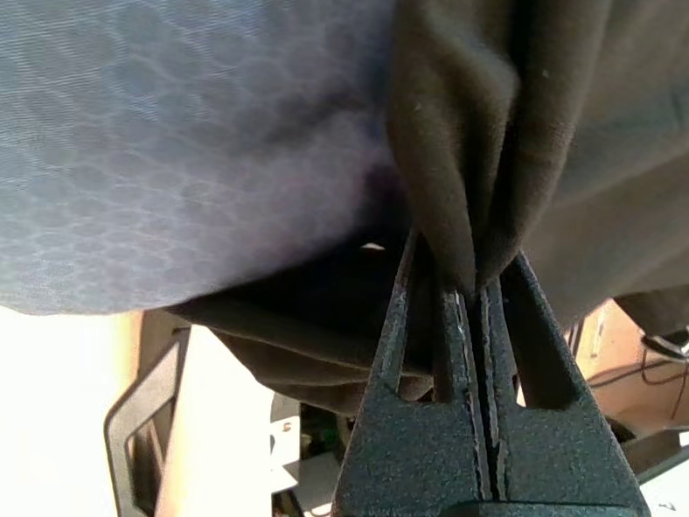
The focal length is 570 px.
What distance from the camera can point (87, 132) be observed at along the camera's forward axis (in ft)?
0.340

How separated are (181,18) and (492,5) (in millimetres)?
51

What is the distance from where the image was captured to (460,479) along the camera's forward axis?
0.241 ft

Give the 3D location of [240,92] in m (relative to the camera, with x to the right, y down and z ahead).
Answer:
(-0.019, -0.030, 0.105)

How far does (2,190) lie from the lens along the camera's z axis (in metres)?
0.110

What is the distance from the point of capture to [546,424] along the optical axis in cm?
7.8

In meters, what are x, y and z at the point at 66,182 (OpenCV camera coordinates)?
(-0.051, -0.014, 0.111)

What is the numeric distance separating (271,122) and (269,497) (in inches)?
21.50

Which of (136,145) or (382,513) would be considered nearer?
(382,513)

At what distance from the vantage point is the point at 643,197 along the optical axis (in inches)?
6.28

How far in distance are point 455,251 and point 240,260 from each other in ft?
0.180

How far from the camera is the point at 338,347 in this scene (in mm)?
137

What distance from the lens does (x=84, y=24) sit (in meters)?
0.091

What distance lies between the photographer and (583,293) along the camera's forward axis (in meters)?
0.171

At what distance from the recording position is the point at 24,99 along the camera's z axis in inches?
3.82

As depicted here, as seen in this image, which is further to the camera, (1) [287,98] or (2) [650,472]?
(2) [650,472]

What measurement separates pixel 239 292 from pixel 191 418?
1.344ft

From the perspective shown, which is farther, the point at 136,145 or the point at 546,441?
the point at 136,145

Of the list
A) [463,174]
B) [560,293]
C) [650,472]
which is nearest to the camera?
[463,174]

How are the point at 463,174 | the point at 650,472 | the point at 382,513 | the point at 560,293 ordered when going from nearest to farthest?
the point at 382,513 < the point at 463,174 < the point at 560,293 < the point at 650,472

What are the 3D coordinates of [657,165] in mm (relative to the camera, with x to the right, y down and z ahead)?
(90, -27, 154)

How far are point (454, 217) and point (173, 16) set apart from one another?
57 millimetres
